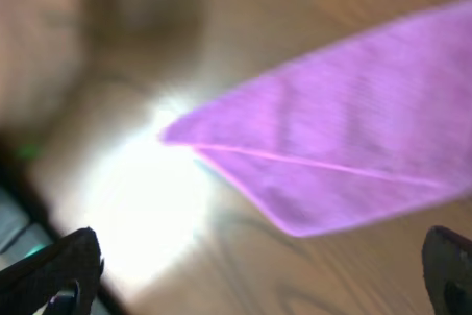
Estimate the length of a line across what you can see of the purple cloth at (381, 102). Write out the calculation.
Physical size ~ 17.6 cm
Opposite edges: (355, 35), (422, 207)
Apparent size = sqrt((422 - 355)**2 + (207 - 35)**2) = 185 px
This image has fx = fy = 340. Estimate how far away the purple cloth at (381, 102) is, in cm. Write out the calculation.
Distance = focal length * physical size / apparent size = 340 * 17.6 / 185 = 32.3 cm
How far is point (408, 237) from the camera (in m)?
0.324
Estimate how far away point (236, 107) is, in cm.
34.5
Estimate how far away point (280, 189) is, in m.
0.342
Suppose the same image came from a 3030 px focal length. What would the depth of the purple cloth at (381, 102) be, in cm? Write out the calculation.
Distance = focal length * physical size / apparent size = 3030 * 17.6 / 185 = 288.3 cm
